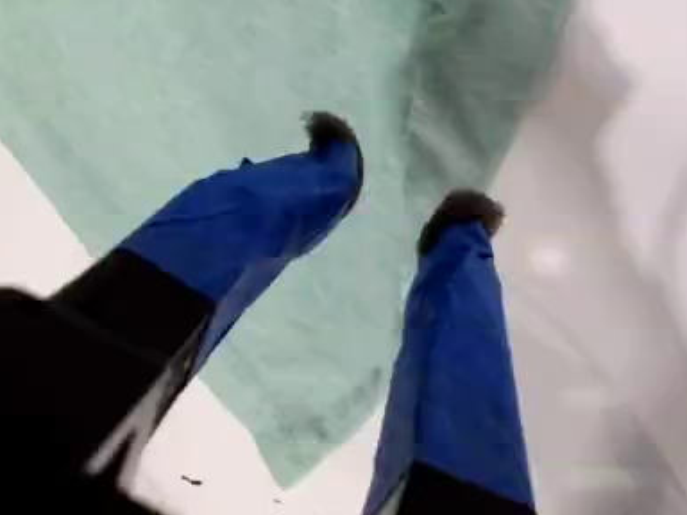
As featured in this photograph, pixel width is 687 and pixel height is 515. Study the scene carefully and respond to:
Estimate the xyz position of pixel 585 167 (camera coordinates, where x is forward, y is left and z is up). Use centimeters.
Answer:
(26.7, -7.5, 2.8)

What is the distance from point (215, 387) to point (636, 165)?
201 mm

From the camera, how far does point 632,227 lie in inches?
10.57

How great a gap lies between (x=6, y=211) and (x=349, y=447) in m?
0.190

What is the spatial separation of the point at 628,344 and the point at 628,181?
0.189 ft

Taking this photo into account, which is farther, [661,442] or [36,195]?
[36,195]

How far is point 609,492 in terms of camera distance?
0.307m

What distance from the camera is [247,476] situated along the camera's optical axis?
388 mm

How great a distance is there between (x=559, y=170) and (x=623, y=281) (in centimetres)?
4.3

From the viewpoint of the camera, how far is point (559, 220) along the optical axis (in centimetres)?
27.9

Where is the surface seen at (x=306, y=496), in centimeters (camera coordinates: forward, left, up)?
(37.6, 1.5, -10.2)

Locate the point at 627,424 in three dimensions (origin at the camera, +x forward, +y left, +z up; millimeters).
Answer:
(295, -98, -58)

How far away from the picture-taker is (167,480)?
0.412 m

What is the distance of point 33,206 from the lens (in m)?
0.405

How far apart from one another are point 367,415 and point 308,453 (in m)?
0.038

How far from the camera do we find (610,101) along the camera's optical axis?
0.837 ft

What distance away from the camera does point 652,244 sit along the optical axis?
26.7cm

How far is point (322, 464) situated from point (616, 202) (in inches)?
6.72

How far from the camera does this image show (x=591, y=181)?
26.8 cm
